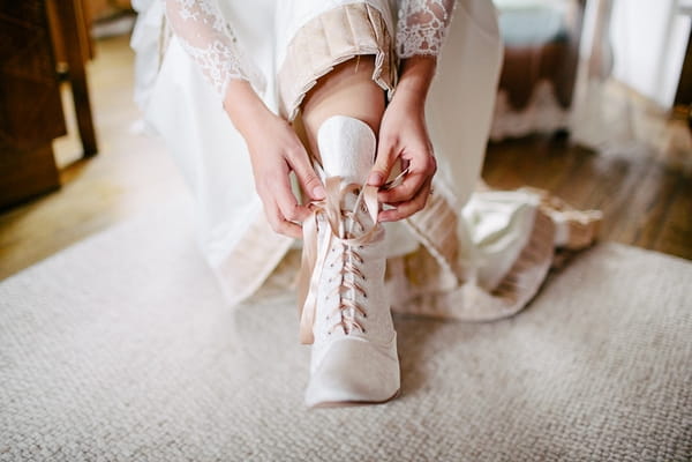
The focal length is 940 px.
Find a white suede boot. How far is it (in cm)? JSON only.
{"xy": [347, 278], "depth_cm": 90.6}
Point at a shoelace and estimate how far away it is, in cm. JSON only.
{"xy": [348, 254], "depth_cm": 90.8}
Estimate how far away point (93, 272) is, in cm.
126.9
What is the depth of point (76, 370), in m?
1.075
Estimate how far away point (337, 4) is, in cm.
95.3
